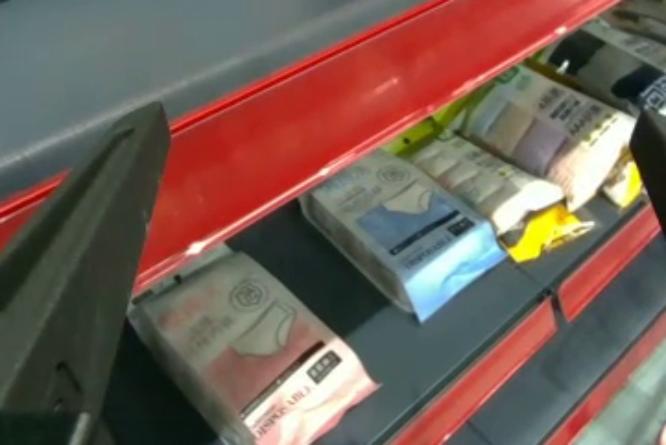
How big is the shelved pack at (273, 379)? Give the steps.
Real size ≈ 19.0 cm
Opposite edges: (190, 276), (319, 435)
Apparent size = sqrt((319 - 190)^2 + (435 - 276)^2) = 205 px
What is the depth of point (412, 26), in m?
0.222
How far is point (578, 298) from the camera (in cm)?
64.3
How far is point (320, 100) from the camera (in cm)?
20.5
